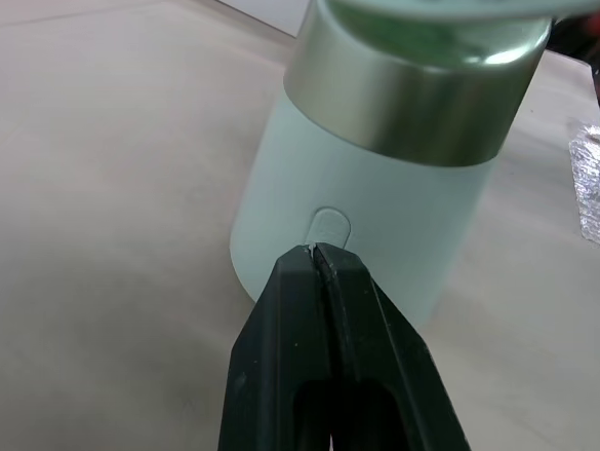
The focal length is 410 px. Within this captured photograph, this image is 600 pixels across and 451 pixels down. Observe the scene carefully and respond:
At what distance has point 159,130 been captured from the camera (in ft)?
0.643

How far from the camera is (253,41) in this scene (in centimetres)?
33.2

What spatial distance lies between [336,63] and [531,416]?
11.8 cm

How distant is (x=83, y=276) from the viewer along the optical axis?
0.123 m

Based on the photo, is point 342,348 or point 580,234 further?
point 580,234

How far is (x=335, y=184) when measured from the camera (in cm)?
10.0

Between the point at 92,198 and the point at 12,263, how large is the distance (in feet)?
0.126

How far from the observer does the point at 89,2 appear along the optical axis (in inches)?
12.54

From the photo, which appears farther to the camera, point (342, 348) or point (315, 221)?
point (315, 221)

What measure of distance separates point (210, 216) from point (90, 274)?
0.161 feet

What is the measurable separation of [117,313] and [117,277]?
0.014 meters

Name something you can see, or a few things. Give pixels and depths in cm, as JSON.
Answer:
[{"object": "small oval button", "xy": [332, 227], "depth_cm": 10.3}]

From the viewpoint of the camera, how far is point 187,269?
0.134 m

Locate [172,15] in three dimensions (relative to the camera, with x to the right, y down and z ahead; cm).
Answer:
(-10.6, -17.4, 33.5)

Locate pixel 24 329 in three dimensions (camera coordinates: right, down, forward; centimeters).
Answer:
(-7.5, 2.8, 10.6)

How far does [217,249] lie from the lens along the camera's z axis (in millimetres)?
145

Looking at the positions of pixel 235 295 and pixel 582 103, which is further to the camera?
pixel 582 103

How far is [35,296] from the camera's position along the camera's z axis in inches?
4.48
